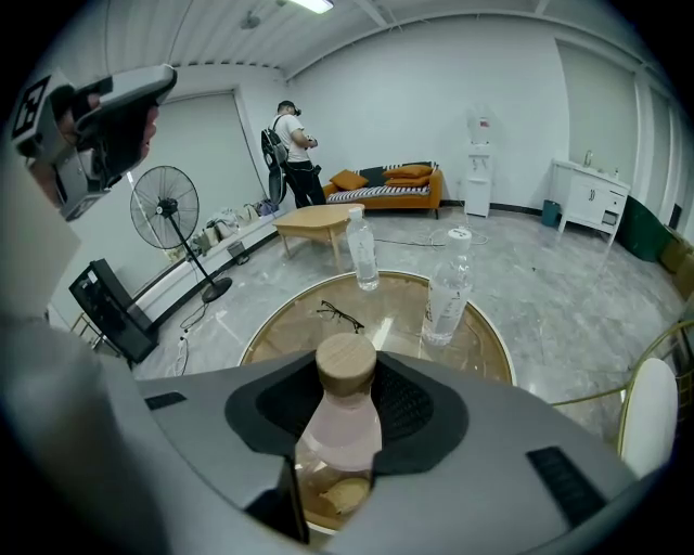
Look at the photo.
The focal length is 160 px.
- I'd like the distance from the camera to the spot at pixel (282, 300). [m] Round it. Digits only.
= 1.32
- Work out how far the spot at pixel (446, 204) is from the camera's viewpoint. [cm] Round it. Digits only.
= 222
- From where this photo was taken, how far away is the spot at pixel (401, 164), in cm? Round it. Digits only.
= 221
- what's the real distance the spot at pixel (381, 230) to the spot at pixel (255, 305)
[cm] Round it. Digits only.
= 158
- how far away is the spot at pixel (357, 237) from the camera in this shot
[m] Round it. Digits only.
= 0.40
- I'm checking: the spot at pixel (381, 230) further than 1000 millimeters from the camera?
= Yes.
